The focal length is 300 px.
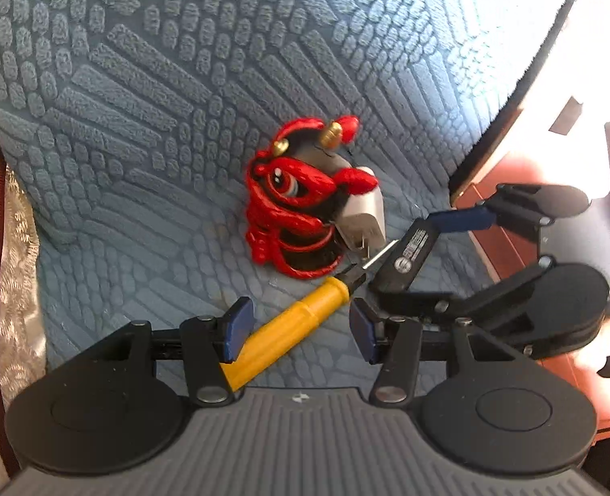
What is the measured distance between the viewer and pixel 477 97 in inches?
7.54

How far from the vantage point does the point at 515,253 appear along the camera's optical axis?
0.798 feet

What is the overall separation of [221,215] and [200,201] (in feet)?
0.055

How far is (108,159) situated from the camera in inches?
5.06

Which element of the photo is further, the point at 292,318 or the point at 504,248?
the point at 504,248

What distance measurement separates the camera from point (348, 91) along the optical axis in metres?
0.163

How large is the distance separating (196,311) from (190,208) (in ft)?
0.218

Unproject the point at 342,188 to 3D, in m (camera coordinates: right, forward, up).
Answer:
(0.018, 0.145, 0.029)

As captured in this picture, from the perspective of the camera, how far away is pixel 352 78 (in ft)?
0.510

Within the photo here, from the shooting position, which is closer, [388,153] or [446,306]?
[446,306]

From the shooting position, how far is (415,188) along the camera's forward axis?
0.267 meters

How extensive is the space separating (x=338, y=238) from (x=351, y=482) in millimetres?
169

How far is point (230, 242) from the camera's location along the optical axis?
0.187m

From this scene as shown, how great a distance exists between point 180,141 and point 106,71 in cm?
6.1

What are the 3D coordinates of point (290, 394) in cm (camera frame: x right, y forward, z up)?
(-0.3, 6.2, -3.3)

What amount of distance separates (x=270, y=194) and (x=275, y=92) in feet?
0.184

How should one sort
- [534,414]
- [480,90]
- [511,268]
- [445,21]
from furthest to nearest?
1. [511,268]
2. [480,90]
3. [445,21]
4. [534,414]

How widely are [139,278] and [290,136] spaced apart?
0.114m

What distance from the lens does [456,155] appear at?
24.8cm

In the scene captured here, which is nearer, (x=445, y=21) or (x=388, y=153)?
(x=445, y=21)

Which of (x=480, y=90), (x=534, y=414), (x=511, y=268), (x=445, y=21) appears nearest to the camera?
(x=534, y=414)

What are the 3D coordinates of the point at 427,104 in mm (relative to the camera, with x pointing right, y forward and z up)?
(91, 193, 106)

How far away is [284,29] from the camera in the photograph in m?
0.115
